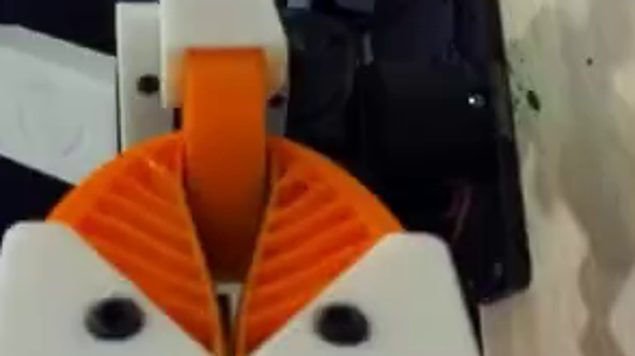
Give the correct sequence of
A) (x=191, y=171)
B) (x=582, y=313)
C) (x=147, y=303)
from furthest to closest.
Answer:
(x=582, y=313), (x=191, y=171), (x=147, y=303)

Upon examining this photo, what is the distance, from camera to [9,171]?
5.115ft

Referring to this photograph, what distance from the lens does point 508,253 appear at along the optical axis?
1.360 feet

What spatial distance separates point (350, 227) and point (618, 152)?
20.5 centimetres

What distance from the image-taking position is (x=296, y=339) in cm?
13.5

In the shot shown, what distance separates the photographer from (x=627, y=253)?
0.33 meters

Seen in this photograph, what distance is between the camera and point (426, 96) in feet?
1.40

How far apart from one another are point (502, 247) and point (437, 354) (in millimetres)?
298

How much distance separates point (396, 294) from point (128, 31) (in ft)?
0.51

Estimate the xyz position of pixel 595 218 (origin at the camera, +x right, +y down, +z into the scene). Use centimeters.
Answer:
(11.5, 1.6, 35.6)

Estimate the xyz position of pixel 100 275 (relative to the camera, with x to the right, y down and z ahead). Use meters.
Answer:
(-0.041, 0.018, 0.147)

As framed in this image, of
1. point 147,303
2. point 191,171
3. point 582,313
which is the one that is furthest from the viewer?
point 582,313

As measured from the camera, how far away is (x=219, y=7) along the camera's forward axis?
0.25 metres

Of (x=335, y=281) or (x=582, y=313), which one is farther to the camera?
(x=582, y=313)

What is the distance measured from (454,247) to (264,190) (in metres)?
0.31

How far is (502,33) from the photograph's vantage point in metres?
0.45

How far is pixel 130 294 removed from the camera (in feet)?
0.47

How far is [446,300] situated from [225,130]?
6.0 cm

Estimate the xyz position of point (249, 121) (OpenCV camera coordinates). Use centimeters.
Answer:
(-1.5, -1.3, 17.4)

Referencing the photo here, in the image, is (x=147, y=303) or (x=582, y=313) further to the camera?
(x=582, y=313)

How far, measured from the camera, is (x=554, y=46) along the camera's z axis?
15.41 inches

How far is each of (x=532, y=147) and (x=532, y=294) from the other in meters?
0.07
